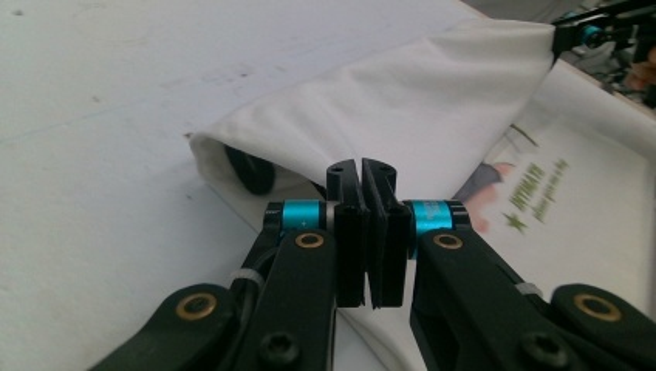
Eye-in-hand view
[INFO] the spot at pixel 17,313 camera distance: 0.12 m
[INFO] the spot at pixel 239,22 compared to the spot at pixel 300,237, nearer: the spot at pixel 300,237
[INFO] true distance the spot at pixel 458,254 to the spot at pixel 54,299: 0.15 m
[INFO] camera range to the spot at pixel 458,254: 0.07 m
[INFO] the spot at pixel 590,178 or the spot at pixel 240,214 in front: the spot at pixel 240,214
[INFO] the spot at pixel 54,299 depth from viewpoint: 0.13 m
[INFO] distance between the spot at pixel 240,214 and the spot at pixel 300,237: 0.10 m
